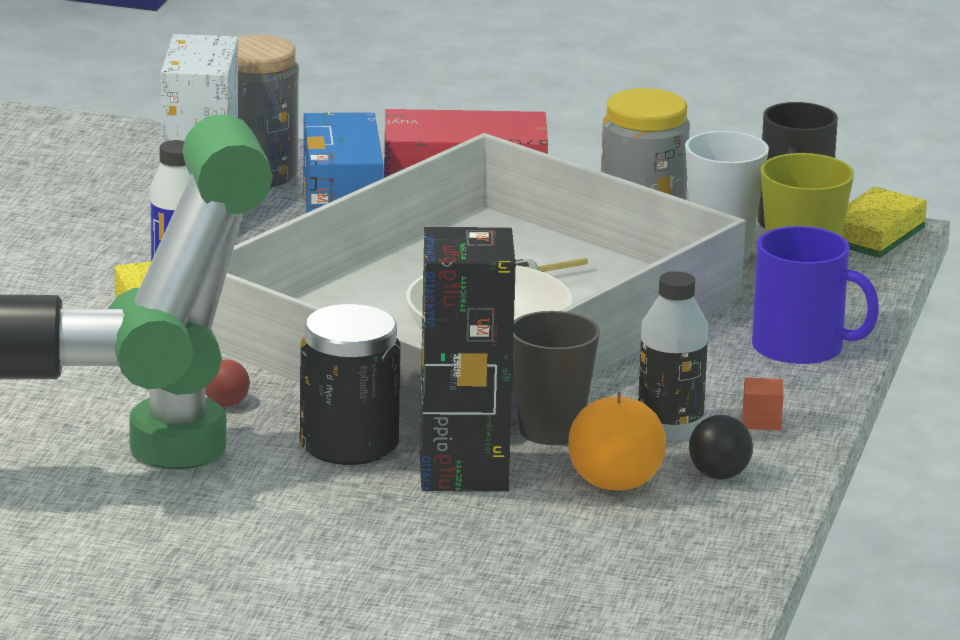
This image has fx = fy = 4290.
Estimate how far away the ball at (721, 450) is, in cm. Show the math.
Physical span ≈ 5.1 cm
Edges: (721, 415), (721, 478)
Span in the image = 478 − 415 = 63 px
Depth = focal length × physical span / span in the image = 4290 × 5.1 / 63 = 347.3 cm
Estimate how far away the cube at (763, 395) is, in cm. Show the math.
Physical span ≈ 4.3 cm
Edges: (763, 378), (763, 429)
Span in the image = 429 − 378 = 51 px
Depth = focal length × physical span / span in the image = 4290 × 4.3 / 51 = 361.7 cm
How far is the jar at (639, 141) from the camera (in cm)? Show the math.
Physical span ≈ 7.6 cm
Edges: (602, 140), (684, 144)
Span in the image = √((684 − 602)² + (144 − 140)²) = 82 px
Depth = focal length × physical span / span in the image = 4290 × 7.6 / 82 = 397.6 cm
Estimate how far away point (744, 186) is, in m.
3.89
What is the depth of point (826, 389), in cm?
369.3
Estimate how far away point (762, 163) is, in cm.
389.1
